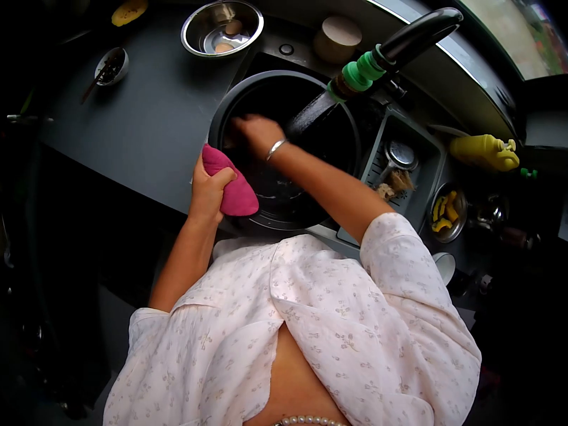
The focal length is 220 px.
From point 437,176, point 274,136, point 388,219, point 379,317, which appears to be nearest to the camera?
point 379,317

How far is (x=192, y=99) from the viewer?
455 millimetres

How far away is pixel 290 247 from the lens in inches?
13.62

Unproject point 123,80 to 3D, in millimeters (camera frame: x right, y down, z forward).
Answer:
(-483, -405, 436)

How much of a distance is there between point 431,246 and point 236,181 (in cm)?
58.3

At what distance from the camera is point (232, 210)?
0.345 meters

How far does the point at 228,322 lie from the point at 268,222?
0.217 metres

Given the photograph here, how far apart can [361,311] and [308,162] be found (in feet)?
0.835

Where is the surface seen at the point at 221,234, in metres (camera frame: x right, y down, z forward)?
(-0.188, 0.066, 0.642)

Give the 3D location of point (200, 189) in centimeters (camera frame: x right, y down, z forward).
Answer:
(-12.8, -3.6, 31.7)

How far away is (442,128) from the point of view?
48.6cm

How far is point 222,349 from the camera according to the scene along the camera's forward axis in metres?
0.142

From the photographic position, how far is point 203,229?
1.046 feet

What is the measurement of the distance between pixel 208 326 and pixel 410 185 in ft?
2.060

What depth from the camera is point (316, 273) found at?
24.7 cm

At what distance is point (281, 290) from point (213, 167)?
21.4 centimetres

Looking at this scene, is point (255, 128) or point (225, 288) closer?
point (225, 288)

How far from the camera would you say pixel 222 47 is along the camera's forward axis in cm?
41.2

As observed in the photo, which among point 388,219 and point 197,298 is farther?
point 388,219

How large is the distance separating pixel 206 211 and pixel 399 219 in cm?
27.6

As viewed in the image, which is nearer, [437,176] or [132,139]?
[132,139]

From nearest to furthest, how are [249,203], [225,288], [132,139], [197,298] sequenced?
[197,298] < [225,288] < [249,203] < [132,139]

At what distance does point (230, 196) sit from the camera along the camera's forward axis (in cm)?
33.5
